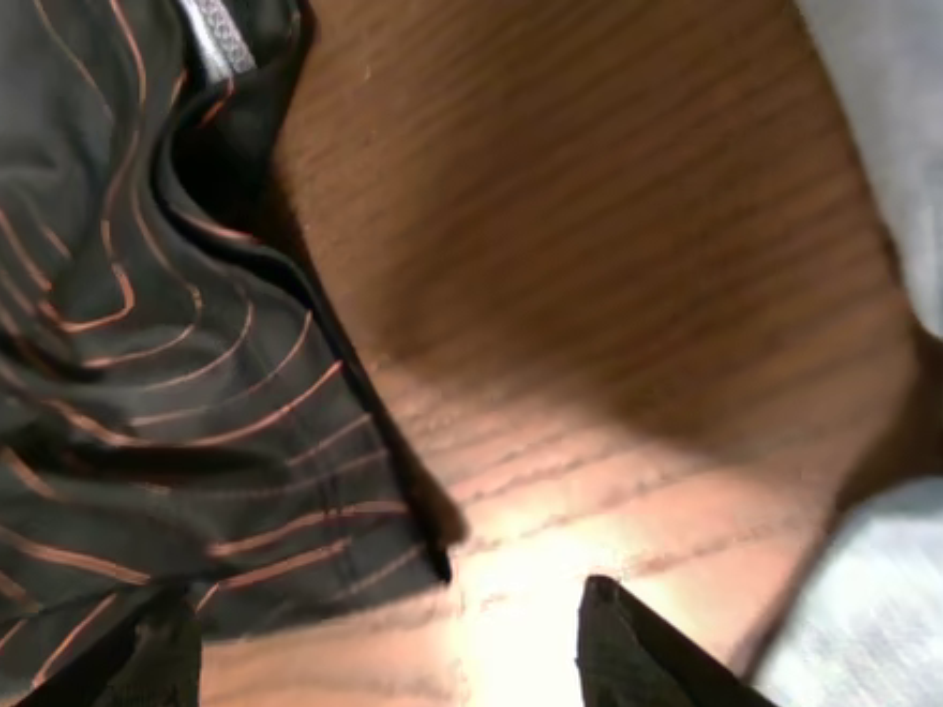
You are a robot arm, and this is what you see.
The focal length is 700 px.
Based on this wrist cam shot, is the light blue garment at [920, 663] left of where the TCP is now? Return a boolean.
false
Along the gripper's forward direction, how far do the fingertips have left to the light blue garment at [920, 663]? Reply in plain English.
Ignoring sideways offset, the light blue garment at [920, 663] is ahead of the fingertips along the gripper's pointing direction by 1.2 cm.
